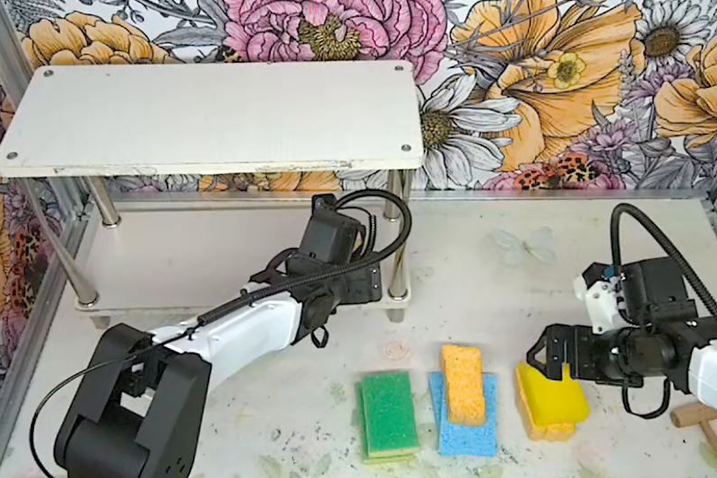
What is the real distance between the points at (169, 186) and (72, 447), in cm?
82.9
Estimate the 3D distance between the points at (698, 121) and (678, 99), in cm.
7.0
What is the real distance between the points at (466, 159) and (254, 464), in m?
0.65
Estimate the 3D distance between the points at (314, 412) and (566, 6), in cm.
70.5
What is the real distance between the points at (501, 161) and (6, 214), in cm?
83.1
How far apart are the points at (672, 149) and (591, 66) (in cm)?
25.9
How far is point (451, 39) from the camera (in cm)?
105.3
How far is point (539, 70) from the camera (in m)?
1.09
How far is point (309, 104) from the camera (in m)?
0.87
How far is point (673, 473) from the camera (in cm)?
90.8
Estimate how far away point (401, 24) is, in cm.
103.4
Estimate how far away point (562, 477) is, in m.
0.91
